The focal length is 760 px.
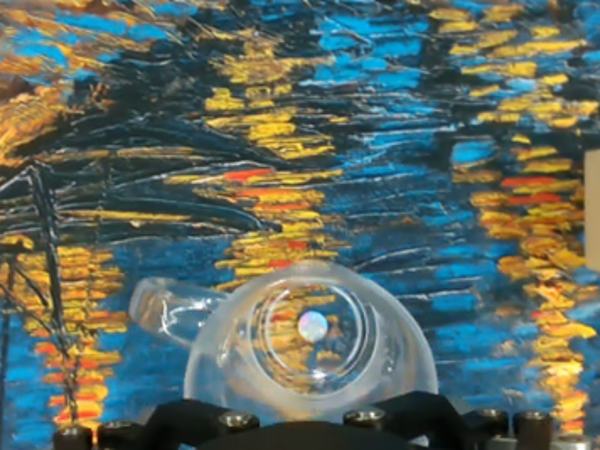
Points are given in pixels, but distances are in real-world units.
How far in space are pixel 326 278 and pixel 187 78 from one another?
12.8cm

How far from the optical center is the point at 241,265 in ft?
1.318

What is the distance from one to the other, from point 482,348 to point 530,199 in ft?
0.267

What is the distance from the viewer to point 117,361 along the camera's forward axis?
405 millimetres

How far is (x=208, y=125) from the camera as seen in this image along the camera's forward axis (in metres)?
0.400

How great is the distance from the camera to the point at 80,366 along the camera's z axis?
1.332 ft

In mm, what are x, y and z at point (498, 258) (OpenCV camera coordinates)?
(104, 18, 398)

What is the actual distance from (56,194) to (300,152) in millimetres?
131

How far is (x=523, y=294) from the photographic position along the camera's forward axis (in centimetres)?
39.8

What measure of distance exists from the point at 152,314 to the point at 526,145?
0.215 meters

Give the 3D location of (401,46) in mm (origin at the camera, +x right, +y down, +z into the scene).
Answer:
(53, -93, 394)

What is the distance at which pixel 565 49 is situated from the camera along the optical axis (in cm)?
39.3

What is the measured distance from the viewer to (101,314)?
0.405 m

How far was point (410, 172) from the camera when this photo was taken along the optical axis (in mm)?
397

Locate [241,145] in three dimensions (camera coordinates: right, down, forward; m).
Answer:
(-0.031, -0.042, 0.399)

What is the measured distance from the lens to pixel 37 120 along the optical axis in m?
0.401

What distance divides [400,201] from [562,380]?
12.6 cm

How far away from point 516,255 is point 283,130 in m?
0.138
